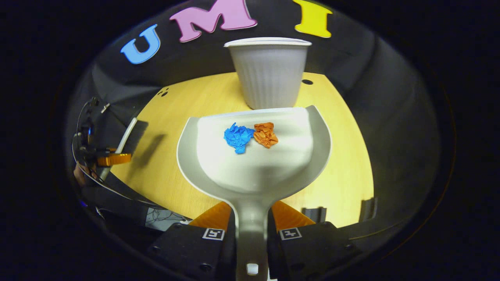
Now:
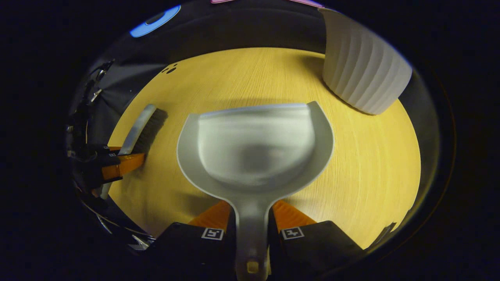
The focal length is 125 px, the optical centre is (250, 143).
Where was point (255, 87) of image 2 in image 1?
hidden
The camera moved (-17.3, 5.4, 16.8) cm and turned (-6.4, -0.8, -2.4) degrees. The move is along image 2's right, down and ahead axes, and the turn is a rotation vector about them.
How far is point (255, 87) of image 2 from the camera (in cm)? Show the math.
In image 1: hidden, so can't triangulate
Depth ≈ 23.7 cm
